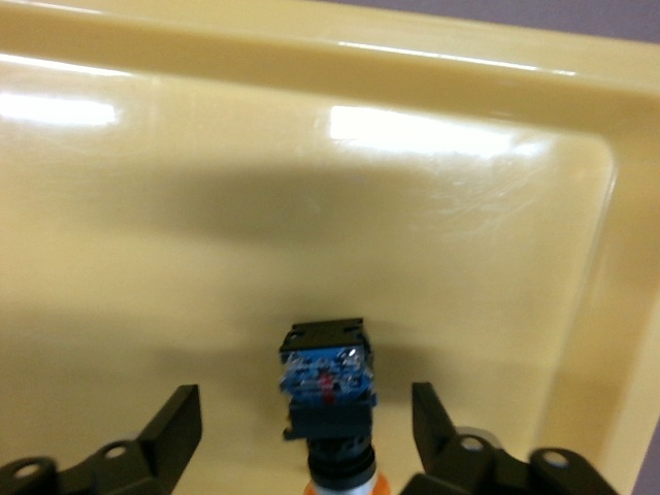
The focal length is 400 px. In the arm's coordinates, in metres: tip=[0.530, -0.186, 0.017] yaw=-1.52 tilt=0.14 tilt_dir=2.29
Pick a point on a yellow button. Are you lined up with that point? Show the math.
Yellow button: pixel (328, 392)
Spot straight below the gripper: (306, 394)
Offset right in the picture ≈ 0.010 m
Offset up in the picture ≈ 0.007 m
Picture right, in the arm's axes = (cos(yaw), sin(yaw)) = (cos(-1.52), sin(-1.52)) = (0.051, -0.999)
Picture up, in the arm's axes = (-sin(yaw), cos(yaw)) = (0.999, 0.051)
Move = offset right × picture right + offset up × picture up = 0.010 × (0.051, -0.999) + 0.007 × (0.999, 0.051) = (0.008, -0.010) m
Goal = tip + move = (0.530, -0.186) + (0.008, -0.010) = (0.538, -0.196) m
Distance to move = √(0.008² + (-0.010)²) = 0.013 m
Lined up (within 0.02 m)? 0.013 < 0.02, so yes
